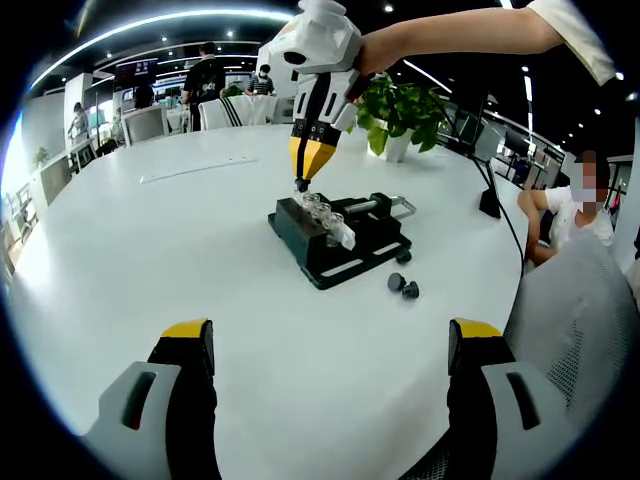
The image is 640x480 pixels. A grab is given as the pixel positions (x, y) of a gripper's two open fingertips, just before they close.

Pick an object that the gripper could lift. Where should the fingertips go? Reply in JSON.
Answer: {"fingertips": [[394, 299], [408, 280]]}

